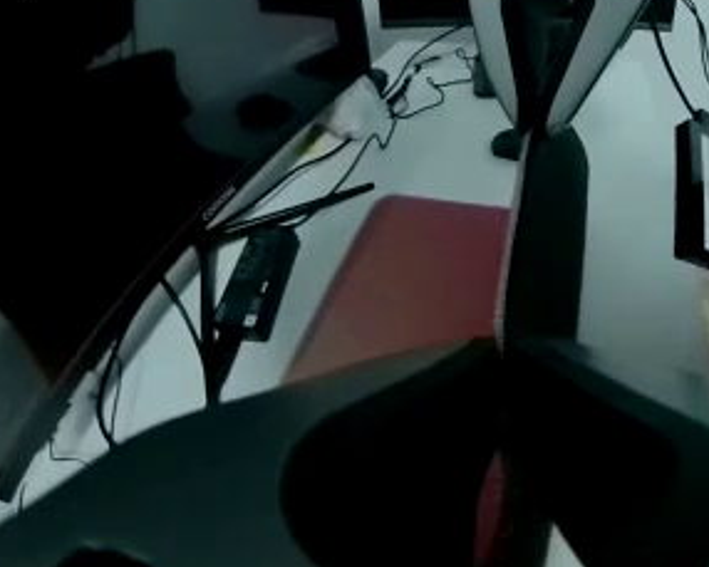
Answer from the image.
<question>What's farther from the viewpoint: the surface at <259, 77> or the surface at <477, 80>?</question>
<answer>The surface at <477, 80></answer>
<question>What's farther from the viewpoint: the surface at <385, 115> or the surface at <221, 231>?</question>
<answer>The surface at <385, 115></answer>
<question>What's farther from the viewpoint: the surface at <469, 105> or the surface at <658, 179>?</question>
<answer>The surface at <469, 105></answer>
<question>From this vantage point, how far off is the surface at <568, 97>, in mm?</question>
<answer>137 millimetres</answer>
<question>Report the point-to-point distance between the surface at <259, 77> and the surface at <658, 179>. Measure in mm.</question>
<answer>508 millimetres</answer>
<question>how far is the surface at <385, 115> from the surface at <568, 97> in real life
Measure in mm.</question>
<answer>462 millimetres</answer>
